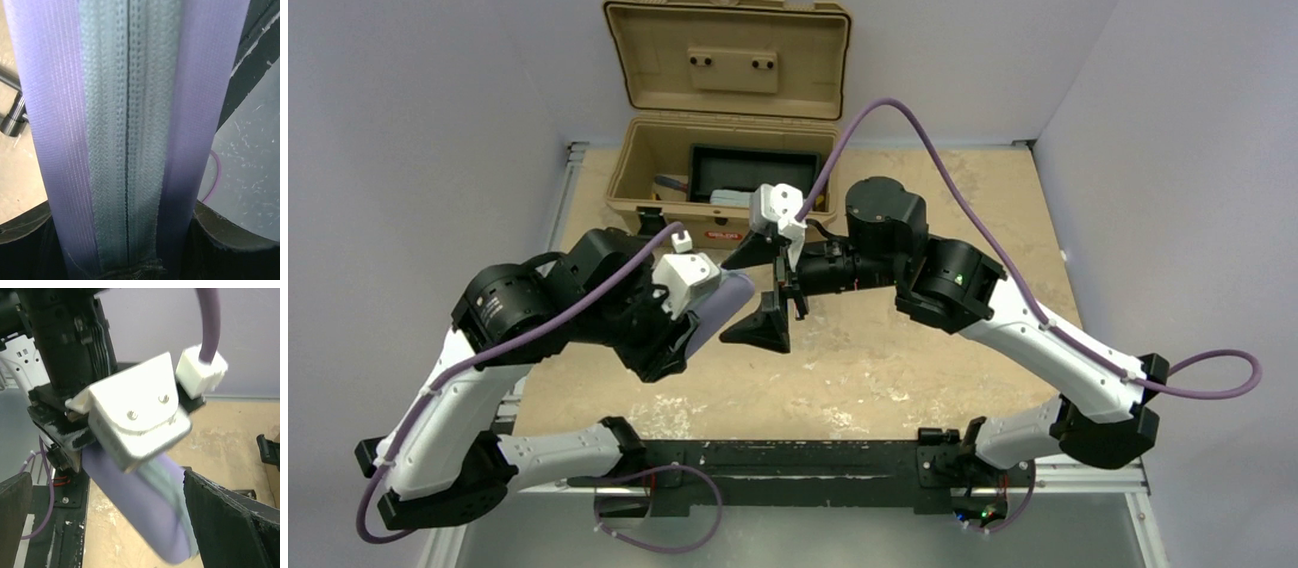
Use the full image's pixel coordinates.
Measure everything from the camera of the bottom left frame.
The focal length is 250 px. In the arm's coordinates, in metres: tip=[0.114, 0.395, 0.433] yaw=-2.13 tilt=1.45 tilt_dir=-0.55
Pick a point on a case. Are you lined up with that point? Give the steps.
Case: at (144, 509)
Where the gripper would land if lowered vertically: (107, 476)
Offset right in the image ≈ 0.025 m
Offset up in the image ≈ -0.006 m
Image right, in the arm's axes = (cos(yaw), sin(yaw)) = (cos(-2.13), sin(-2.13)) = (-0.531, -0.848)
Image up, in the arm's axes = (-sin(yaw), cos(yaw)) = (0.848, -0.531)
Move = offset right × image right + offset up × image up = 0.025 × (-0.531, -0.848) + (-0.006) × (0.848, -0.531) = (-0.018, -0.018) m
Goal = tip + move = (0.114, 0.395) + (-0.018, -0.018) = (0.096, 0.377) m
Length of the move = √((-0.018)² + (-0.018)²) = 0.025 m
Lined up (within 0.02 m)? 0.025 ≥ 0.02, so no
